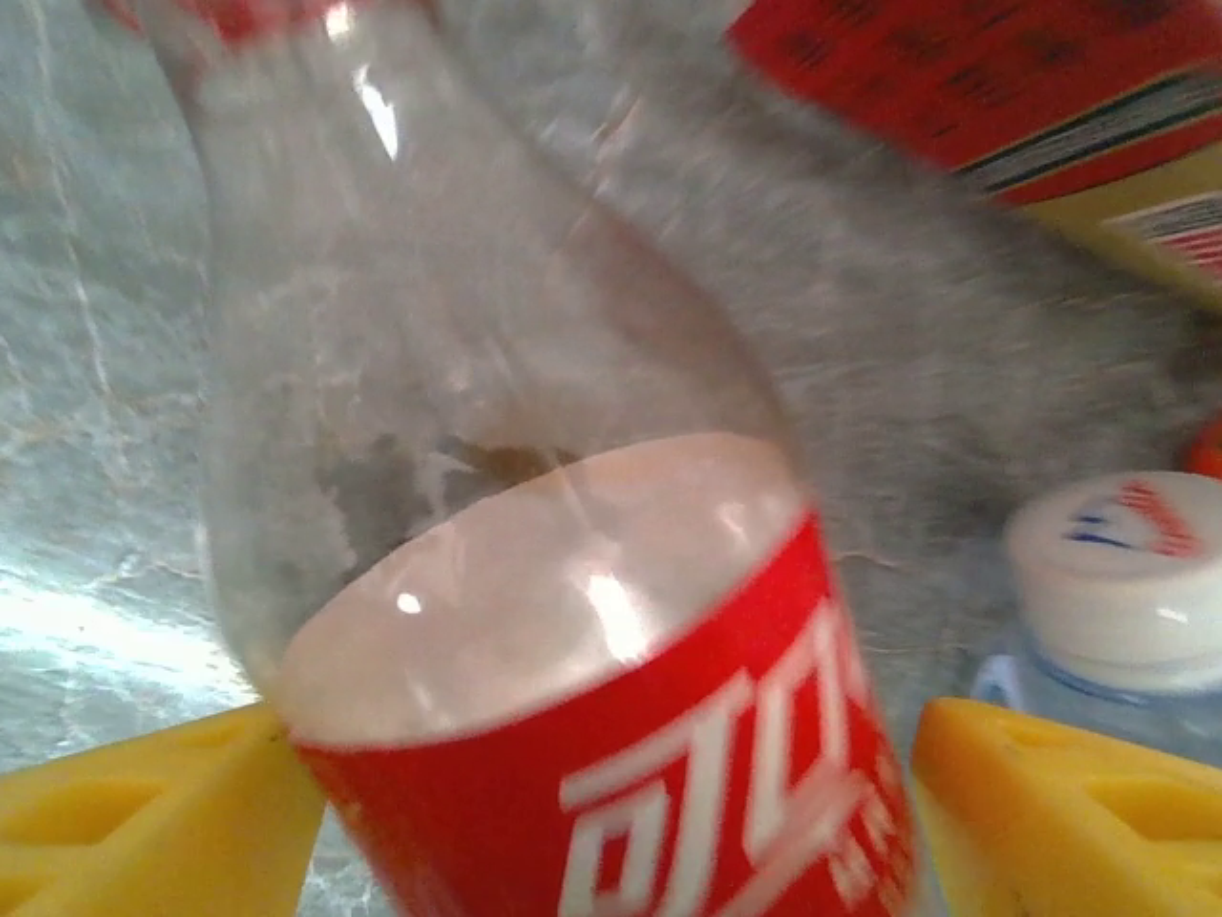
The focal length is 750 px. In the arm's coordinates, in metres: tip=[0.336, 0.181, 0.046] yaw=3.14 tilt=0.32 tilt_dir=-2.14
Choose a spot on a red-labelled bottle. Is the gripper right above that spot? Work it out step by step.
Red-labelled bottle: at (573, 650)
Where the gripper would land: (621, 733)
Offset right in the image ≈ -0.008 m
Offset up in the image ≈ 0.022 m
Image right, in the arm's axes = (cos(yaw), sin(yaw)) = (cos(3.14), sin(3.14)) = (-1.000, 0.002)
Image up, in the arm's axes = (-sin(yaw), cos(yaw)) = (-0.002, -1.000)
Move = offset right · image right + offset up · image up = -0.008 · (-1.000, 0.002) + 0.022 · (-0.002, -1.000) = (0.008, -0.022) m
Target = tip + move = (0.336, 0.181) + (0.008, -0.022) = (0.344, 0.159) m
Length of the move = √(0.008² + (-0.022)²) = 0.023 m
Lined up (within 0.02 m)? 0.023 ≥ 0.02, so no
